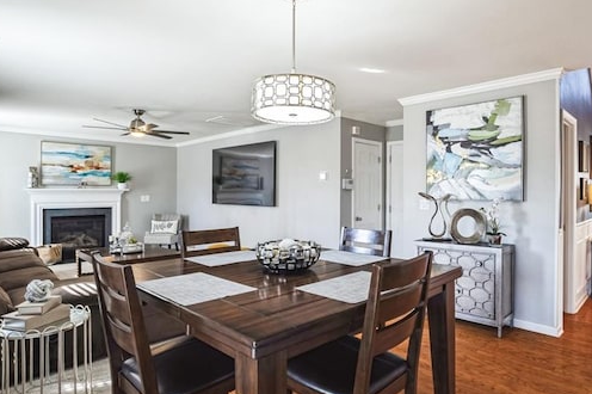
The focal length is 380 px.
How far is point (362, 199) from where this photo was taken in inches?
202

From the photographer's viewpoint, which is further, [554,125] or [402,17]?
[554,125]

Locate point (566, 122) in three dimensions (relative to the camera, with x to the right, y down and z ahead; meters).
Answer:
(2.59, -0.71, 3.45)

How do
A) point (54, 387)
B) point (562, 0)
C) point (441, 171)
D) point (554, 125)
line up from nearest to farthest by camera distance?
point (562, 0) → point (54, 387) → point (554, 125) → point (441, 171)

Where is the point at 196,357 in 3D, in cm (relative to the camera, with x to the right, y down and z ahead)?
(-40, 66, 161)

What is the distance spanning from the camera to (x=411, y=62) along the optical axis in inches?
117

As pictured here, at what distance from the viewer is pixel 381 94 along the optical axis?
3.99 meters

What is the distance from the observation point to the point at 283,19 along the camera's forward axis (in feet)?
7.65

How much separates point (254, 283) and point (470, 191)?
266 cm

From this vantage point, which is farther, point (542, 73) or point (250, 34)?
point (542, 73)

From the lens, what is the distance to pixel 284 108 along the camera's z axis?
207 centimetres

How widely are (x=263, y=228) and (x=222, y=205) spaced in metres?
1.20

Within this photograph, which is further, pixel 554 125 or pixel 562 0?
pixel 554 125

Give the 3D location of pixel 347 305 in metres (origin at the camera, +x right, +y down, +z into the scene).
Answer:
(0.19, 0.39, 1.38)

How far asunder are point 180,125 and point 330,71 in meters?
3.68

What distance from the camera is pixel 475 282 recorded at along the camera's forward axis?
3.23 meters

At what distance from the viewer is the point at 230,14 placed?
231 cm

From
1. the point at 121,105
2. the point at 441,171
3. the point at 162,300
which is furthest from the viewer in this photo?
the point at 121,105

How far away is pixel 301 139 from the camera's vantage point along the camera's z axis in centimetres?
537

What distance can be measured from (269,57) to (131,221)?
5.74m

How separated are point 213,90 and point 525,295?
363cm

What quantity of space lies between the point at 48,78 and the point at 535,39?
414 centimetres

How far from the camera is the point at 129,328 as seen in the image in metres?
1.38
